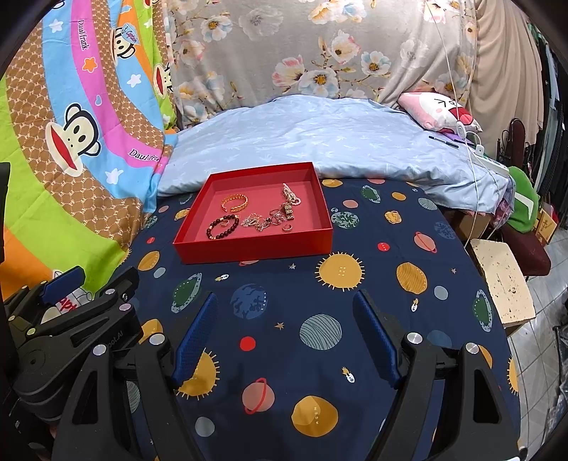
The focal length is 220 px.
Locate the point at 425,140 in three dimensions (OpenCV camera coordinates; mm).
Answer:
(533, -373, 652)

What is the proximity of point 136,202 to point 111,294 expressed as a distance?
1.492 ft

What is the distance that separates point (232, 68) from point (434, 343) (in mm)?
1321

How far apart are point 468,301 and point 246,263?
349mm

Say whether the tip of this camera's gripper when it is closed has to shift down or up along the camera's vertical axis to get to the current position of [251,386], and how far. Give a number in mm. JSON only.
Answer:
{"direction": "down", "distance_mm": 124}

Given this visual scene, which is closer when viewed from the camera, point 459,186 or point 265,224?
point 265,224

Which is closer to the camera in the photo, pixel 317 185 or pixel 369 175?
pixel 317 185

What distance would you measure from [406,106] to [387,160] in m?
0.745

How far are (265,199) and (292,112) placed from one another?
71.4 centimetres

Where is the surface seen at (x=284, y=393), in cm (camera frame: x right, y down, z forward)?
(-0.1, 16.3, 19.0)

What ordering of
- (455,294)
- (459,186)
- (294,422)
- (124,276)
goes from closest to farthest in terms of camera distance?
(124,276) < (294,422) < (455,294) < (459,186)

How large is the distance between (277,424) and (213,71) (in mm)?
1354

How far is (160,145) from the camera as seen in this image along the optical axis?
2.046ft

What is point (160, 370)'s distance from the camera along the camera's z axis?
0.175 ft

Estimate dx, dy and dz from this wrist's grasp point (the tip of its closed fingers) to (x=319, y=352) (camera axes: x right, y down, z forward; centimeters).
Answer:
(3.7, 9.2, 9.3)

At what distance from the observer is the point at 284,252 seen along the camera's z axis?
324mm

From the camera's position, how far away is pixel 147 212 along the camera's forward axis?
484mm

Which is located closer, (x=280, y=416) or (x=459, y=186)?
(x=280, y=416)

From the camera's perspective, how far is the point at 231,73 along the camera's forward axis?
904mm

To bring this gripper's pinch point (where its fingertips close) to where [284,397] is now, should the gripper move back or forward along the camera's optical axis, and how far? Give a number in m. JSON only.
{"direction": "forward", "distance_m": 0.058}

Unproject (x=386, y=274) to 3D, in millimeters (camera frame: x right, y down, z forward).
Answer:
(145, 51, 290)

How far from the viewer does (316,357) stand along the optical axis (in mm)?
218

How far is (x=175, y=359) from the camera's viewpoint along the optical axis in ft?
0.201

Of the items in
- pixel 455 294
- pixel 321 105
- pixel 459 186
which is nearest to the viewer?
pixel 455 294

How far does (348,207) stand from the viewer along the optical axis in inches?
16.32

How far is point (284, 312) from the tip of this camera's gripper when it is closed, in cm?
14.8

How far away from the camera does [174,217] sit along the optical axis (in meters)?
0.457
